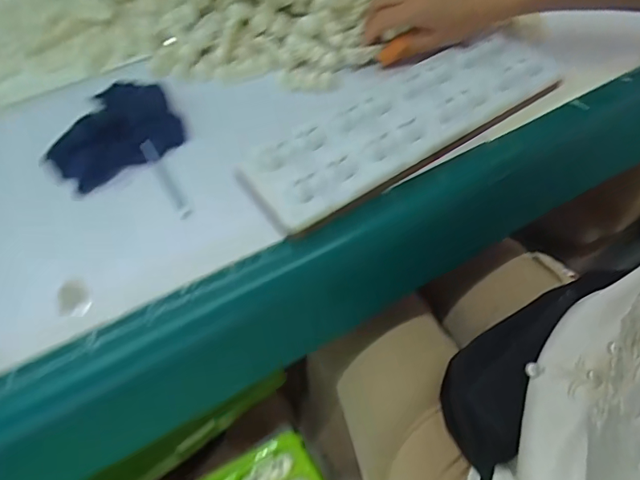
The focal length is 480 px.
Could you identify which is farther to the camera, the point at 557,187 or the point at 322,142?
the point at 557,187

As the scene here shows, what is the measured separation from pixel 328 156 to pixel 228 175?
90mm

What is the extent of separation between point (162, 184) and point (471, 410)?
0.31 m

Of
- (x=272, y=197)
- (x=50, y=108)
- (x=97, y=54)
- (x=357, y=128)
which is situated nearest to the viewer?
(x=272, y=197)

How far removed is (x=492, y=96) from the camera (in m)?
0.44

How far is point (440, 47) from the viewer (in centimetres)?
48.8

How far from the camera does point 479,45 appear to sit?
0.48m

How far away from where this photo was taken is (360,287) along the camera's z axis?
1.362ft

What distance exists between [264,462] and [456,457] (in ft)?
0.76

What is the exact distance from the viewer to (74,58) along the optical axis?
21.81 inches

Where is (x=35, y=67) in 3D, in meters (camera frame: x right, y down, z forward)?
(-0.318, -0.194, 0.560)

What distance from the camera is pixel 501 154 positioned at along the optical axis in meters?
0.43

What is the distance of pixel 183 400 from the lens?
0.38 metres

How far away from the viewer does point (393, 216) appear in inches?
16.01

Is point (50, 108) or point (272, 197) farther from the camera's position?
point (50, 108)

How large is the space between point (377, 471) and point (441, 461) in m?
0.10

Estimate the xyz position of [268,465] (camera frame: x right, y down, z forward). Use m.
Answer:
(-0.056, 0.248, 0.536)

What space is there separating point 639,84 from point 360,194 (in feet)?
1.08

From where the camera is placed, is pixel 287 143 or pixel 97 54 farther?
pixel 97 54

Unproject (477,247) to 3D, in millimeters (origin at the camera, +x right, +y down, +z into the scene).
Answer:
(152, 7, 459)

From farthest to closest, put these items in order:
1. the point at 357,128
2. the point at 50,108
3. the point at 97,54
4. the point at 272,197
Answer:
the point at 97,54, the point at 50,108, the point at 357,128, the point at 272,197

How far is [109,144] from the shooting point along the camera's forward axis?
0.45 metres

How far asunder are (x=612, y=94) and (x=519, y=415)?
0.34 meters
